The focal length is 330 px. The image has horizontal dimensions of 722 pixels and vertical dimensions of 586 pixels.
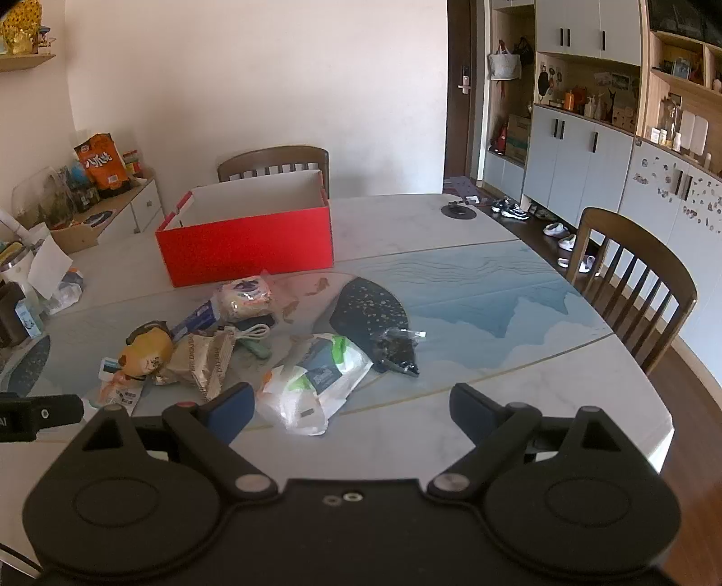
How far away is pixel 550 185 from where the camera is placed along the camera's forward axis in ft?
7.040

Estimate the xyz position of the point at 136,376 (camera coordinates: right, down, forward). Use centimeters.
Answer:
(-25.7, 8.2, 33.2)

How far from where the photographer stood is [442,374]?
0.365m

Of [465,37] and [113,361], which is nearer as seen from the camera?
[113,361]

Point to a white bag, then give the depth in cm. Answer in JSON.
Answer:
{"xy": [312, 383], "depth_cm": 31.2}

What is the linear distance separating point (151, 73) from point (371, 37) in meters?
0.887

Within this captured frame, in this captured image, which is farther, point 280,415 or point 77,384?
point 77,384

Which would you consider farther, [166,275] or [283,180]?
[283,180]

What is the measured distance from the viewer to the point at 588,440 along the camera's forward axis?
0.071m

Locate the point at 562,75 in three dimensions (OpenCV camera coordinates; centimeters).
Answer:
(167.1, -186.2, 181.7)

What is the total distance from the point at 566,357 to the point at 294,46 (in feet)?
4.389

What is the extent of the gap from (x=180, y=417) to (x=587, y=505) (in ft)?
0.317

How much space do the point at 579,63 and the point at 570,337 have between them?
264.3cm

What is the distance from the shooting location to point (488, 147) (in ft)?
9.209

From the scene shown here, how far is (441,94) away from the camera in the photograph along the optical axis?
4.014 ft

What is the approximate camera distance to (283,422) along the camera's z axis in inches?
11.92

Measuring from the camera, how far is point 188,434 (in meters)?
0.071

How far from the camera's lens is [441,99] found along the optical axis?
4.078 ft
